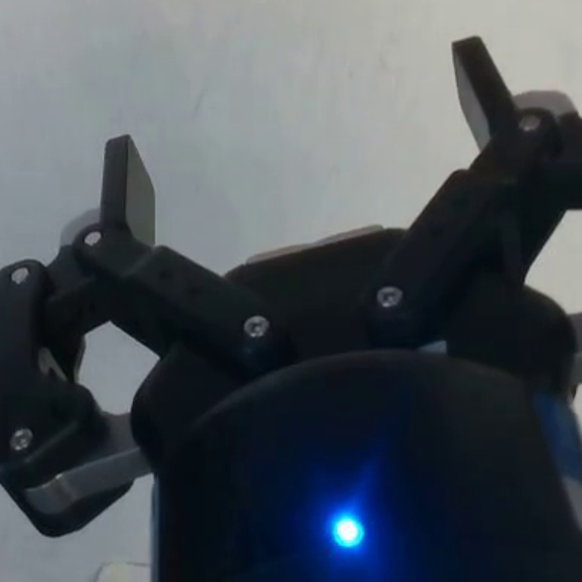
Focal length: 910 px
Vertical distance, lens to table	44.1 centimetres.
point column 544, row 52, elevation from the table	0.0 centimetres.
